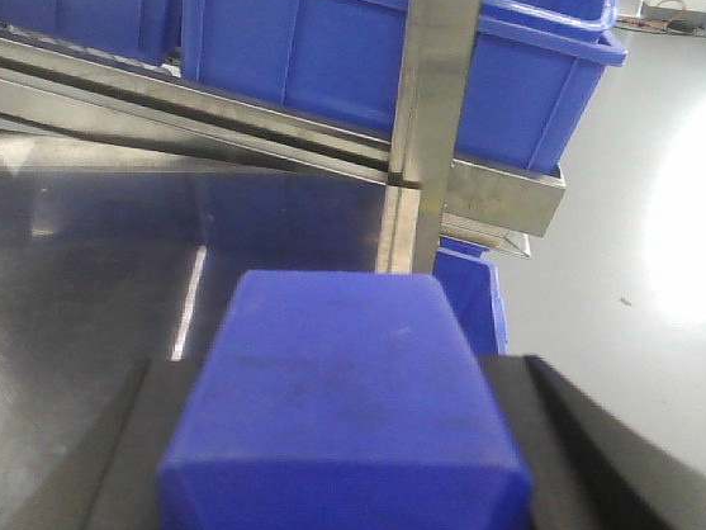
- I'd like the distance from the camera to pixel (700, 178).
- Approx. 94.0 in
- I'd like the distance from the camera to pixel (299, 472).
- Approx. 2.7 in
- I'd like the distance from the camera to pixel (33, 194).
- Approx. 22.8 in
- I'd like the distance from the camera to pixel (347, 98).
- Approx. 27.1 in
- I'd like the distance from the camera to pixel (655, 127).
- Approx. 110.2 in
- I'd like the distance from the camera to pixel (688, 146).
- Approx. 103.6 in
